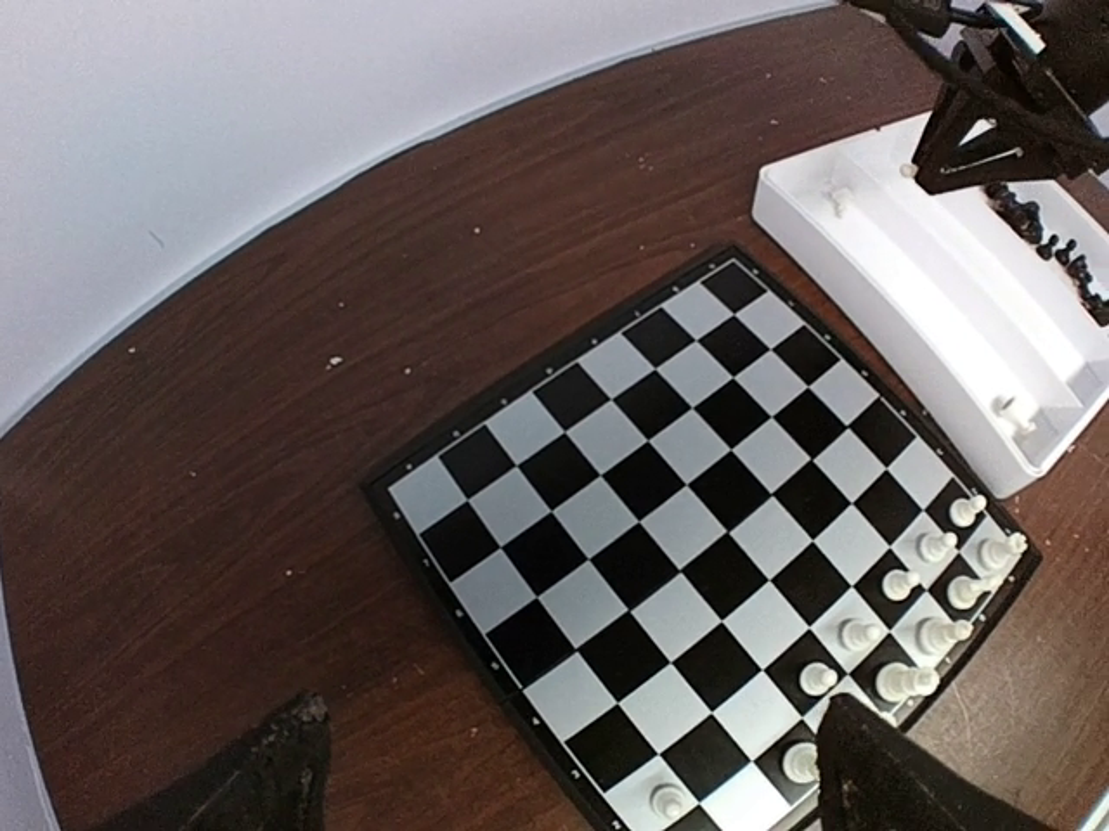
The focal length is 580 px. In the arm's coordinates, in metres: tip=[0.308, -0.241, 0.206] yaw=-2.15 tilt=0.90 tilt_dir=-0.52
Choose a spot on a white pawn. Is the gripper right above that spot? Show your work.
White pawn: pixel (898, 682)
Spot straight below the gripper: (604, 720)
Offset right in the picture ≈ 0.146 m
Offset up in the picture ≈ 0.006 m
Picture right, in the arm's axes = (cos(yaw), sin(yaw)) = (cos(-2.15), sin(-2.15)) = (-0.547, -0.837)
Picture up, in the arm's axes = (-sin(yaw), cos(yaw)) = (0.837, -0.547)
Move = offset right · picture right + offset up · picture up = 0.146 · (-0.547, -0.837) + 0.006 · (0.837, -0.547) = (-0.075, -0.125) m
Goal = tip + move = (0.308, -0.241) + (-0.075, -0.125) = (0.233, -0.366) m
Length of the move = √((-0.075)² + (-0.125)²) = 0.146 m
Lined up (within 0.02 m)? 0.146 ≥ 0.02, so no
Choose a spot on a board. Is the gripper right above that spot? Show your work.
Board: pixel (648, 528)
Spot straight below the gripper: (604, 720)
Offset right in the picture ≈ 0.024 m
Offset up in the picture ≈ 0.093 m
Picture right, in the arm's axes = (cos(yaw), sin(yaw)) = (cos(-2.15), sin(-2.15)) = (-0.547, -0.837)
Picture up, in the arm's axes = (-sin(yaw), cos(yaw)) = (0.837, -0.547)
Move = offset right · picture right + offset up · picture up = 0.024 · (-0.547, -0.837) + 0.093 · (0.837, -0.547) = (0.065, -0.071) m
Goal = tip + move = (0.308, -0.241) + (0.065, -0.071) = (0.373, -0.312) m
Length of the move = √(0.065² + (-0.071)²) = 0.096 m
Lined up (within 0.02 m)? 0.096 ≥ 0.02, so no
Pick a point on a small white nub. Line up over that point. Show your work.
Small white nub: pixel (933, 546)
Spot straight below the gripper: (604, 720)
Offset right in the picture ≈ 0.177 m
Offset up in the picture ≈ 0.074 m
Picture right, in the arm's axes = (cos(yaw), sin(yaw)) = (cos(-2.15), sin(-2.15)) = (-0.547, -0.837)
Picture up, in the arm's axes = (-sin(yaw), cos(yaw)) = (0.837, -0.547)
Move = offset right · picture right + offset up · picture up = 0.177 · (-0.547, -0.837) + 0.074 · (0.837, -0.547) = (-0.035, -0.189) m
Goal = tip + move = (0.308, -0.241) + (-0.035, -0.189) = (0.273, -0.430) m
Length of the move = √((-0.035)² + (-0.189)²) = 0.192 m
Lined up already (within 0.02 m)? 0.192 ≥ 0.02, so no
